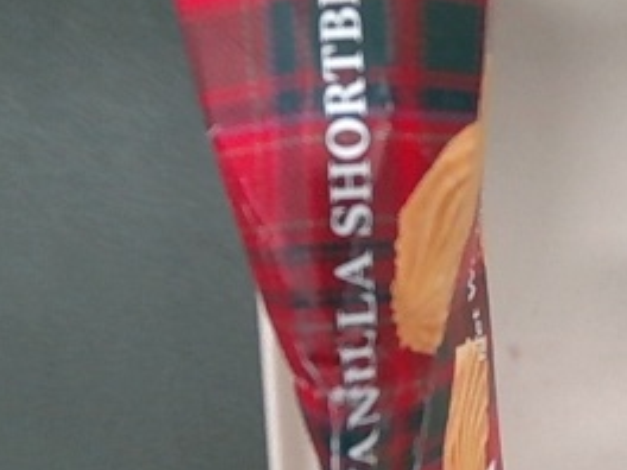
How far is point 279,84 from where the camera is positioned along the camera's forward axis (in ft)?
0.331

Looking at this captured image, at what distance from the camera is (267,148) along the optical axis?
4.01 inches

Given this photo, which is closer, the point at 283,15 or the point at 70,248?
the point at 283,15

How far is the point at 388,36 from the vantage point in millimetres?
99

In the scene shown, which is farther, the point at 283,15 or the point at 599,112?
the point at 599,112

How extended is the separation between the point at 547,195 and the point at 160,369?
0.121 meters

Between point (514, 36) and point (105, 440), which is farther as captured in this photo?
point (105, 440)

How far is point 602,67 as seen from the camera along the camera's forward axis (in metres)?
0.252

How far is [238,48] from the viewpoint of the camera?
0.334 feet

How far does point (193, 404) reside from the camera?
27.3cm

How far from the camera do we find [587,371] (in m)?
0.257

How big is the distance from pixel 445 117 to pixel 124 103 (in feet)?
0.603

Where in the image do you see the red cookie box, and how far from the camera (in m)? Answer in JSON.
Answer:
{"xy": [357, 112], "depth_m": 0.100}

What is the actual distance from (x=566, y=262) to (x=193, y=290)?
10.7 centimetres

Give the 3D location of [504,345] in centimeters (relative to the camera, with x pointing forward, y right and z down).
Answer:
(25.9, 5.5, 3.2)

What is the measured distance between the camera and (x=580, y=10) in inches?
9.93

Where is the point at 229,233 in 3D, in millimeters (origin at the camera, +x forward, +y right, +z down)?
(269, -23, 0)
